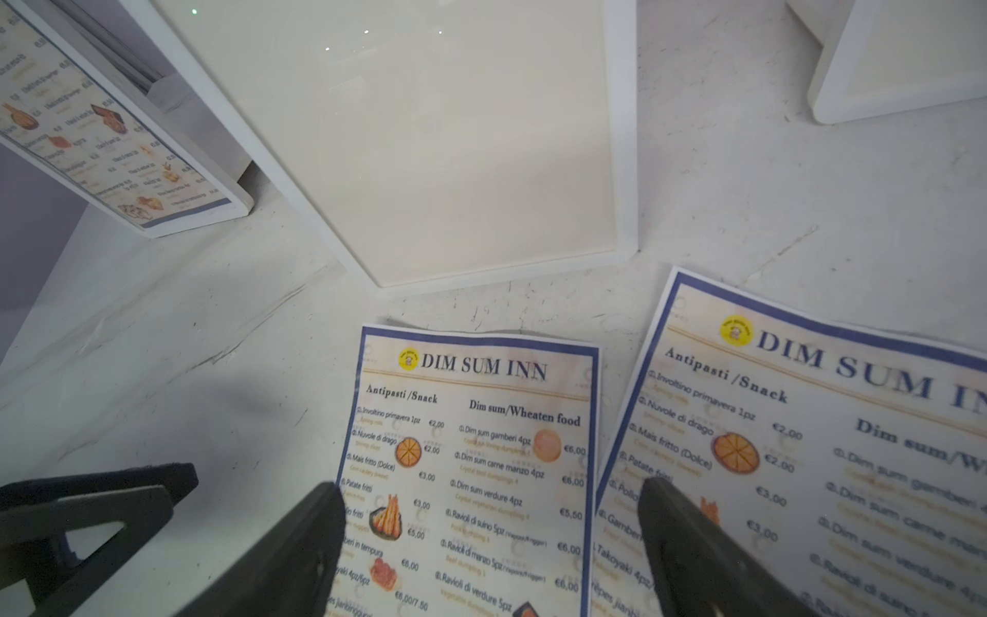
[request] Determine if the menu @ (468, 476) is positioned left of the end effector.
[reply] yes
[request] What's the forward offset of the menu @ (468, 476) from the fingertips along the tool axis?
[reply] About 59 millimeters, forward only.
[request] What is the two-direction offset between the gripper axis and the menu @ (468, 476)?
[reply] The gripper should go 11 millimeters to the left and 66 millimeters down.
